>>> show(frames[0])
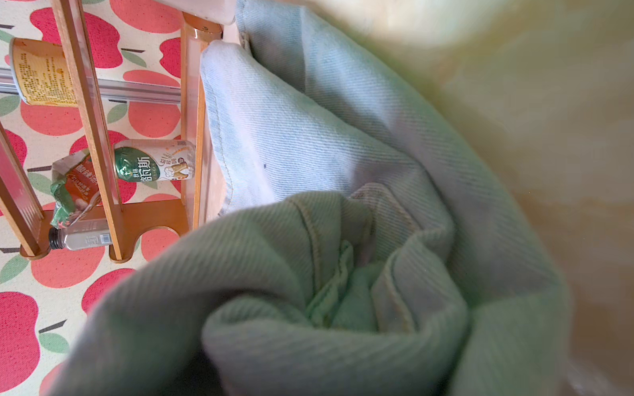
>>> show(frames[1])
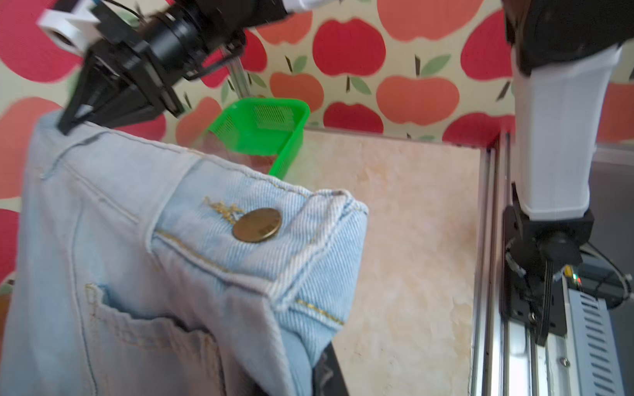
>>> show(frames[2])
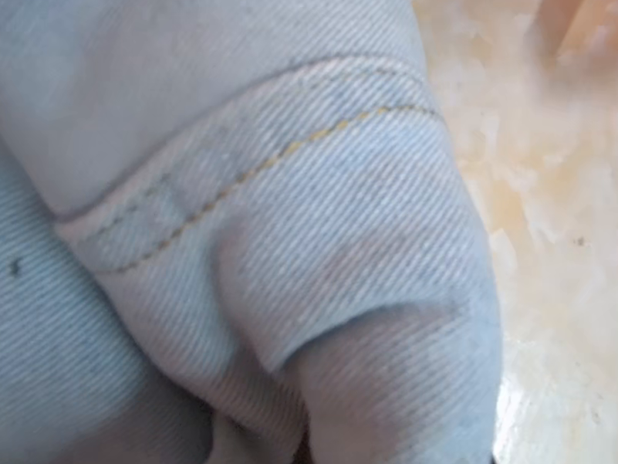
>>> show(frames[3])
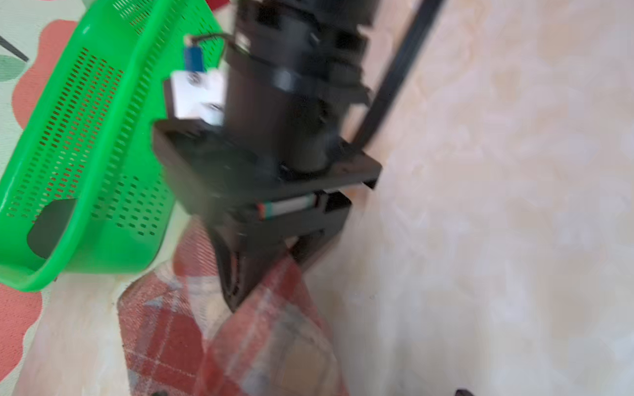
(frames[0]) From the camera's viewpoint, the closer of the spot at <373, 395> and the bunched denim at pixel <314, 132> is the spot at <373, 395>.
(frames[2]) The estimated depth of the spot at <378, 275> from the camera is 0.08 metres.
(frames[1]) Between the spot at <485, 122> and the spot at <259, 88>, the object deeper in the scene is the spot at <259, 88>.
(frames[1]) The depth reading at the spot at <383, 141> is 0.68 metres.
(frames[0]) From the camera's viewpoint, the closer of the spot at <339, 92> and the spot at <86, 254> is the spot at <339, 92>.
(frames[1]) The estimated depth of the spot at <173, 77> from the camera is 0.23 metres.
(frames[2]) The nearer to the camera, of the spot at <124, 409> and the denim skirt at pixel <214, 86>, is the denim skirt at pixel <214, 86>.
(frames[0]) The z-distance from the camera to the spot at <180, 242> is 0.06 metres.
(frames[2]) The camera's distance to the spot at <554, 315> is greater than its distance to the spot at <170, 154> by 0.06 metres.
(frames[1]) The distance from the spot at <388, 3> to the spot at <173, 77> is 0.50 metres.
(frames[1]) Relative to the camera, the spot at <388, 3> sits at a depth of 0.54 metres.
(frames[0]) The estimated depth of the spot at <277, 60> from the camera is 0.15 metres.
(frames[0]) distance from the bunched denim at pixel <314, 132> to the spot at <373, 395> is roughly 0.08 metres
